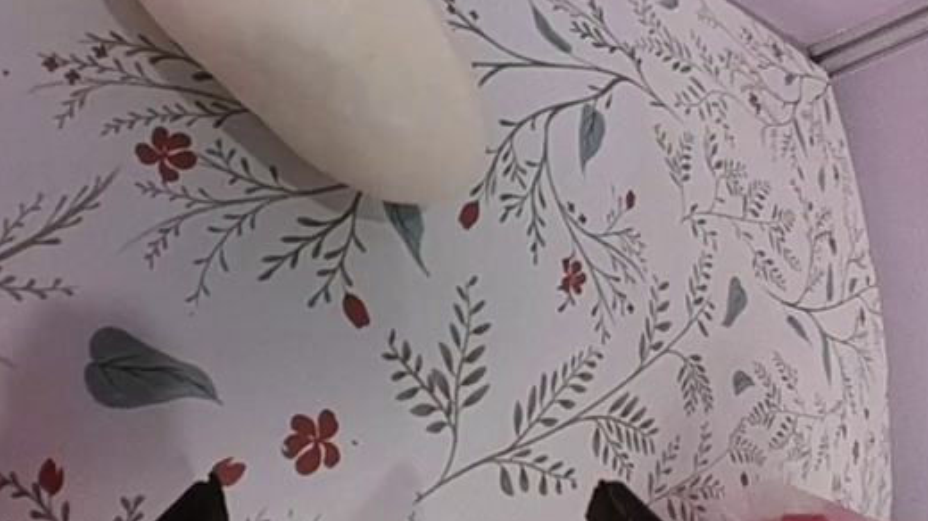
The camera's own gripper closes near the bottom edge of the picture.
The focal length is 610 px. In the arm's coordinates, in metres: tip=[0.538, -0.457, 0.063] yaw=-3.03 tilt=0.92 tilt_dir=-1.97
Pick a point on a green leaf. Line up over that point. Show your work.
Green leaf: at (129, 373)
Spot straight below the gripper: (289, 477)
Error right in the image ≈ -0.041 m
Error up in the image ≈ 0.023 m
Image right, in the arm's axes = (cos(yaw), sin(yaw)) = (cos(-3.03), sin(-3.03)) = (-0.994, -0.111)
Image up, in the arm's axes = (-sin(yaw), cos(yaw)) = (0.111, -0.994)
Move = error right × image right + error up × image up = -0.041 × (-0.994, -0.111) + 0.023 × (0.111, -0.994) = (0.043, -0.018) m
New position = tip + move = (0.538, -0.457) + (0.043, -0.018) = (0.581, -0.475) m
Distance to move = √(0.043² + (-0.018)²) = 0.047 m
Lined up before the move (within 0.02 m)? 0.047 ≥ 0.02, so no
